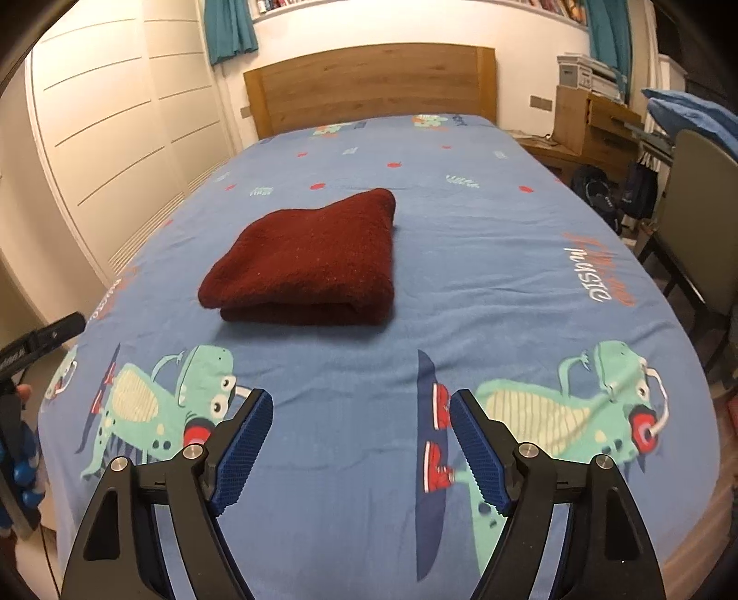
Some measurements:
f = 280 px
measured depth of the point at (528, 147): 120 centimeters
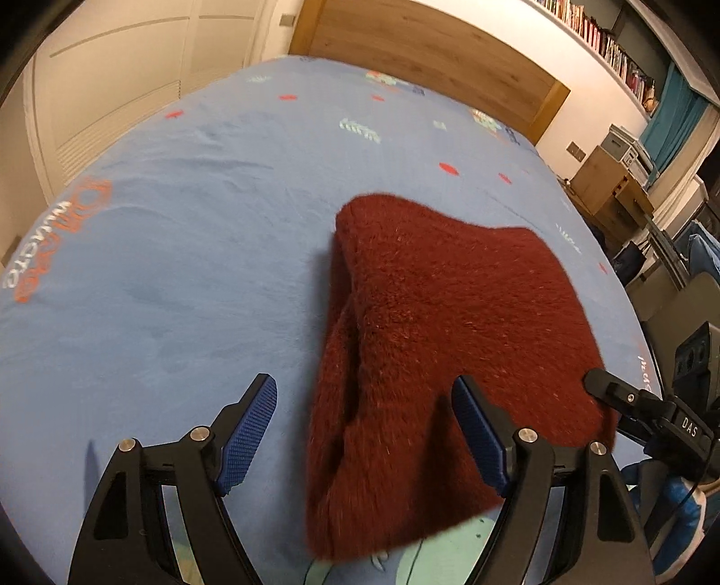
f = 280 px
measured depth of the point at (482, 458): 8 centimeters
